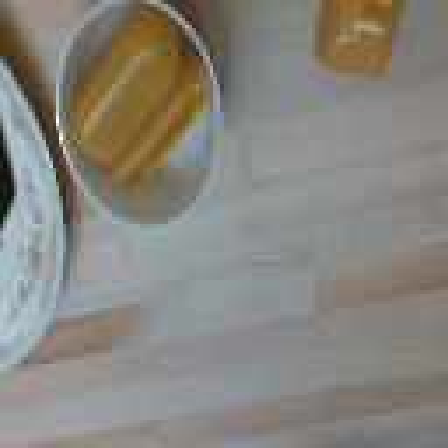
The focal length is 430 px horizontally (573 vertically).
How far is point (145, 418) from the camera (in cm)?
43.4
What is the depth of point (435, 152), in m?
0.348
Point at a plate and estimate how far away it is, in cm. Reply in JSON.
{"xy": [33, 232], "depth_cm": 34.6}
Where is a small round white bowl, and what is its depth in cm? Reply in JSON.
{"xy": [183, 180], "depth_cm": 33.3}
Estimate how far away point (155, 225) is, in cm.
31.2
